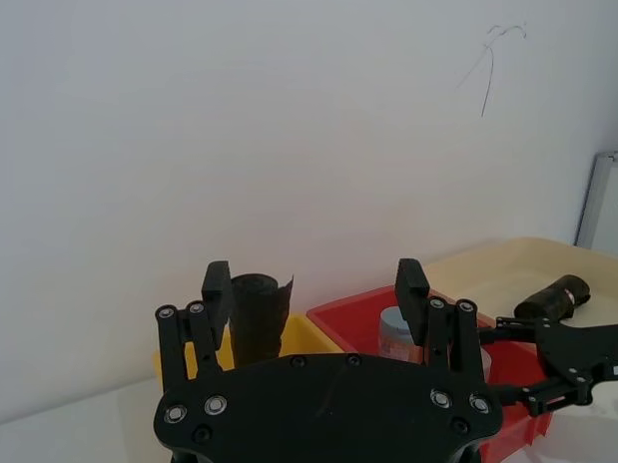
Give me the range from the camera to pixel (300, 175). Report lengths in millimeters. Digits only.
513
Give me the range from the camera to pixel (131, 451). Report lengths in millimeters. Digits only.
386
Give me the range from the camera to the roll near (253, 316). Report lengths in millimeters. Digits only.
353
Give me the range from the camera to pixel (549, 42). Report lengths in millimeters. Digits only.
746
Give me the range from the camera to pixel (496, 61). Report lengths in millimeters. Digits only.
677
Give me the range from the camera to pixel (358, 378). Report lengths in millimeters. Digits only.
118
